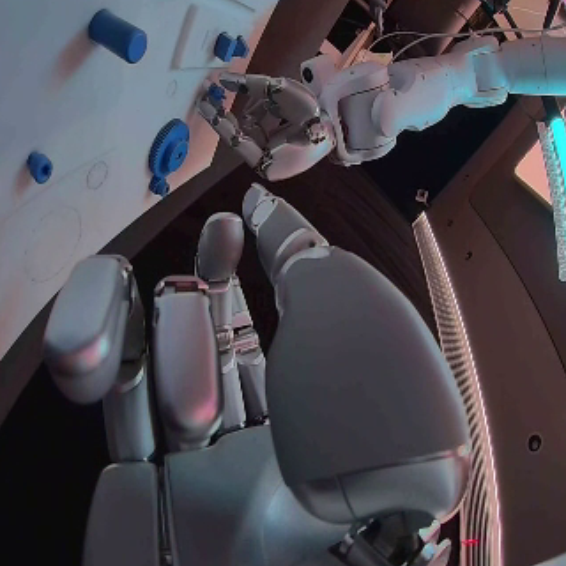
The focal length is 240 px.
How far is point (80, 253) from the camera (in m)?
0.196
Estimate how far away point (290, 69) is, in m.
0.502
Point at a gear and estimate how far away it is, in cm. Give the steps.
Location: (168, 149)
Edge pixels: (150, 187), (183, 122)
Span in pixels = √((183 − 150)² + (187 − 122)²) = 73 px
True span ≈ 7.5 cm
Distance = focal length × true span ÷ span in pixels = 240 × 7.5 ÷ 73 = 24.7 cm
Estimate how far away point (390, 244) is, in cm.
195.7
